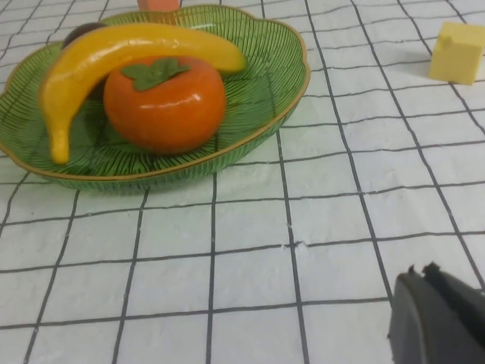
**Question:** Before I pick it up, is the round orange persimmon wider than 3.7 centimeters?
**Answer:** Yes

